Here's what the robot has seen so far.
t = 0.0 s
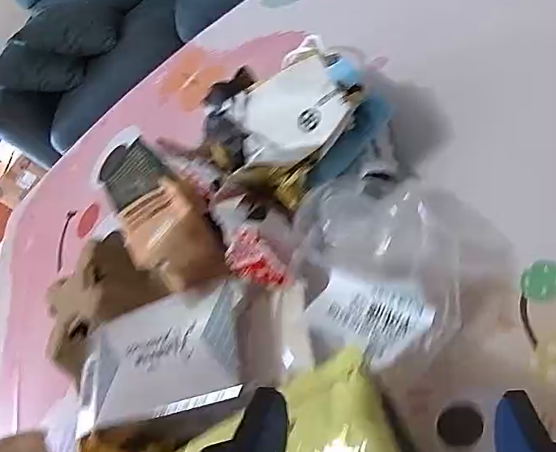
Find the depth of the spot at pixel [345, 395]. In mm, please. 151 millimeters
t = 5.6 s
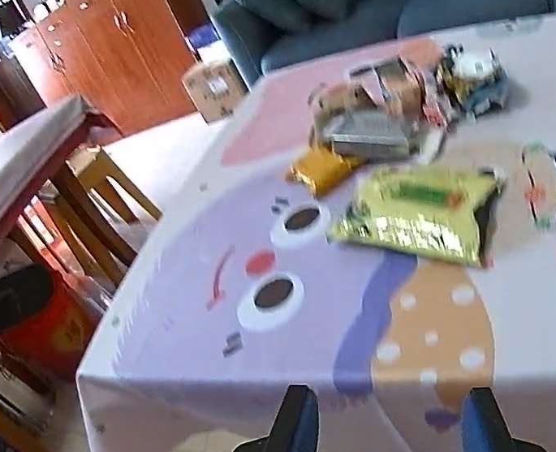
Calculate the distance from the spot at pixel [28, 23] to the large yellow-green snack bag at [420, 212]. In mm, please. 4062 millimeters
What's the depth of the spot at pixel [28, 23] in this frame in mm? 3467 millimeters
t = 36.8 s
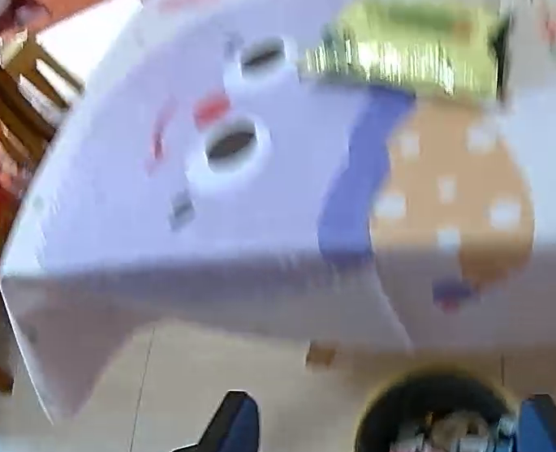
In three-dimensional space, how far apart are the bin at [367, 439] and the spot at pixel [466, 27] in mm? 646 millimeters
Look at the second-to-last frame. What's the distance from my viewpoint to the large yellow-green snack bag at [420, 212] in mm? 488 millimeters
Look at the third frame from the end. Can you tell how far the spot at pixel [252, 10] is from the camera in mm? 404 millimeters
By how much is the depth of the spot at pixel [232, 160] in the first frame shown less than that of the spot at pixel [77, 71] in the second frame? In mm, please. 3254 millimeters
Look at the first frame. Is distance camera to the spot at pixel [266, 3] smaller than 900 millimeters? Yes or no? yes
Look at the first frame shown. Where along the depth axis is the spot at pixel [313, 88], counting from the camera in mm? 191 millimeters
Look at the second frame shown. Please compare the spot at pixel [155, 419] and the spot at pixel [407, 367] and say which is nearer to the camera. the spot at pixel [407, 367]
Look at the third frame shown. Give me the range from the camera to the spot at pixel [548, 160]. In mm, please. 310 millimeters
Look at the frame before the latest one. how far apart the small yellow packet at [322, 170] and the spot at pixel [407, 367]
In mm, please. 296 millimeters
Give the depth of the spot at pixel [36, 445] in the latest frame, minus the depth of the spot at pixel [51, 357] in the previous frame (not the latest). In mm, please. -478 millimeters
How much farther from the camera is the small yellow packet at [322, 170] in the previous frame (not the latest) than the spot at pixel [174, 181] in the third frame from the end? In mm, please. 374 millimeters
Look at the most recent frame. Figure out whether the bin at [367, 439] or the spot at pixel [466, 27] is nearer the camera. the spot at pixel [466, 27]
